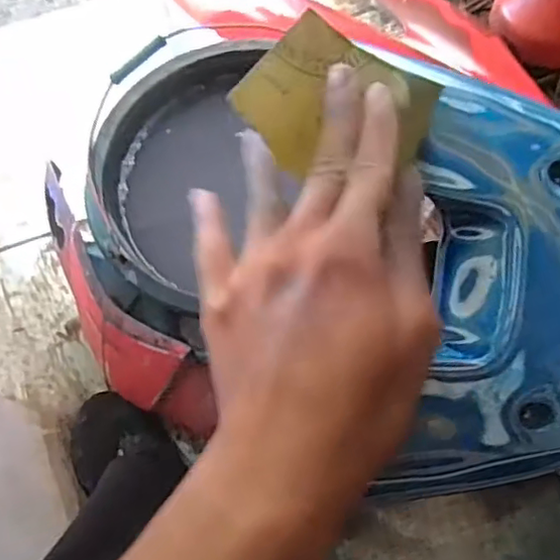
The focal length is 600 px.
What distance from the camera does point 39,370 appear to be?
2.667ft

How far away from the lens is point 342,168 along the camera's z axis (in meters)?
0.24

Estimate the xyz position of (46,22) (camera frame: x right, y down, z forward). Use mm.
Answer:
(-383, -434, 1089)

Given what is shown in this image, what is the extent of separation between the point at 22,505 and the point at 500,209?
21.92 inches

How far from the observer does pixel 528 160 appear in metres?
0.24

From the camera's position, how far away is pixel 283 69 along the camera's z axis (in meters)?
0.26

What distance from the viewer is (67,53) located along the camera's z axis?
104.0 cm

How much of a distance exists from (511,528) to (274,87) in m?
0.67

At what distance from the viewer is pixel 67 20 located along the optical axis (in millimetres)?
1092

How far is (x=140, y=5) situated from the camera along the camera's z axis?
1.08 m

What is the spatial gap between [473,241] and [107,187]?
0.47 meters

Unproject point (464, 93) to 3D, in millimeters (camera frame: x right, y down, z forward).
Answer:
(81, -80, 251)

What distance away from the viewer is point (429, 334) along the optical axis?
0.21m

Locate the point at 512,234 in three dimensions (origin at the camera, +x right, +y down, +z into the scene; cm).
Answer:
(9.6, -1.8, 23.3)

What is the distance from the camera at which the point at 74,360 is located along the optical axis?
815 millimetres
